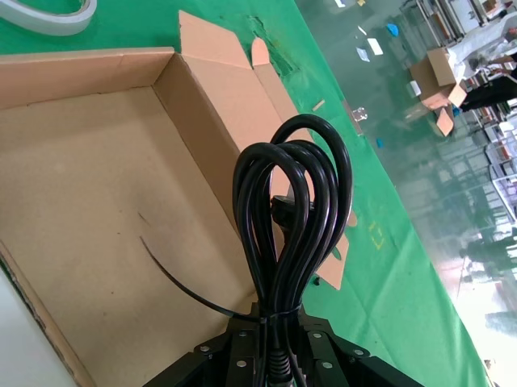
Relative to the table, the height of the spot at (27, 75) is 1.5 in.
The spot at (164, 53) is 1.9 in above the table.
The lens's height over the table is 9.7 in.
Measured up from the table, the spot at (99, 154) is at 0.0 in.
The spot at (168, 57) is 1.7 in above the table.
